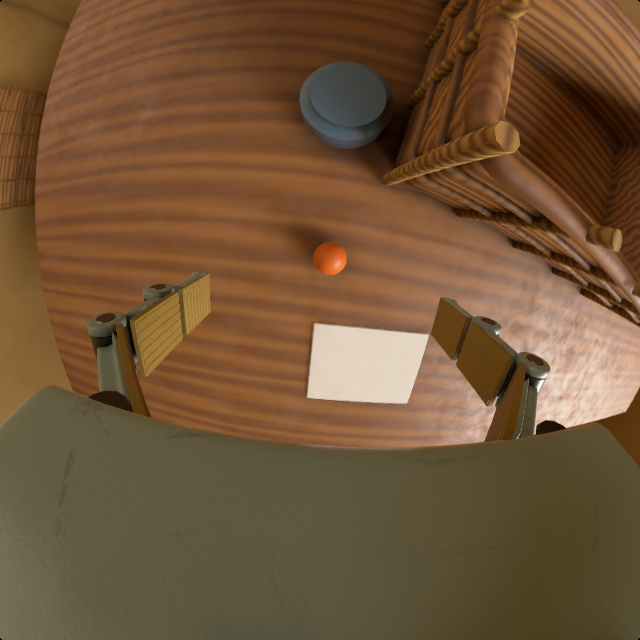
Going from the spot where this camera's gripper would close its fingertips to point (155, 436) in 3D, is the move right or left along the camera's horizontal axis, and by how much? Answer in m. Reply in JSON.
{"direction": "left", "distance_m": 0.025}

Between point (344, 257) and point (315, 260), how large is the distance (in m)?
0.036

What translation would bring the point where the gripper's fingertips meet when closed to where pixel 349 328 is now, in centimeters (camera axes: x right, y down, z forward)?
(4.0, 2.5, 19.6)

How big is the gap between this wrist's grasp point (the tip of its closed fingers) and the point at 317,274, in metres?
0.176

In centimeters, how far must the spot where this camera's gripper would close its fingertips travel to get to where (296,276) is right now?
18.0

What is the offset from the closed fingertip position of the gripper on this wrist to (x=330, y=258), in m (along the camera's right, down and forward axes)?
(0.009, -0.061, 0.120)

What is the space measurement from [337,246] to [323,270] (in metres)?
0.034

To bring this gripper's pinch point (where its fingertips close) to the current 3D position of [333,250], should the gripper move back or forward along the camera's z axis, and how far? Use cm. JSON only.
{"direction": "forward", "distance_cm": 12.0}

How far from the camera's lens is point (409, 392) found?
443mm

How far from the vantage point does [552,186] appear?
11.0 cm

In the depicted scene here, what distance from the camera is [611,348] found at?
42.0 cm

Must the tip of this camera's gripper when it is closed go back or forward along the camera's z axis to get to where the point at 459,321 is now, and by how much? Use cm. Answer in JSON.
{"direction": "back", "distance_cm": 3.4}

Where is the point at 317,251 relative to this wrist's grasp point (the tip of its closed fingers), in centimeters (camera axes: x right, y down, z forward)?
(-0.7, -7.2, 12.8)

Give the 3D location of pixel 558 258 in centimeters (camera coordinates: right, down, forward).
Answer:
(29.7, -7.6, 24.0)

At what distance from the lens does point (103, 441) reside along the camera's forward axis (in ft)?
0.080

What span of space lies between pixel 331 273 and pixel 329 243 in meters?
0.038

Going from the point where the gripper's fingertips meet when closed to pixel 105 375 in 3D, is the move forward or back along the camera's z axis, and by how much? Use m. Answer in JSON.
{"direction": "back", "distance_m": 0.120}

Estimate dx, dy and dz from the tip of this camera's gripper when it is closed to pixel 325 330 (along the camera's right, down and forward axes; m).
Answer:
(0.004, 0.028, 0.197)

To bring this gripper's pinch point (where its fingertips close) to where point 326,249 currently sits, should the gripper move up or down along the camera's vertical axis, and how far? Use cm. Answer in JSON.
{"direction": "up", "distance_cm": 7.3}

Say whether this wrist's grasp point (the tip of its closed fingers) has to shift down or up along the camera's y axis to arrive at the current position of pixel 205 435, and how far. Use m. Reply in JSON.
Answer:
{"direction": "down", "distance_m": 0.027}
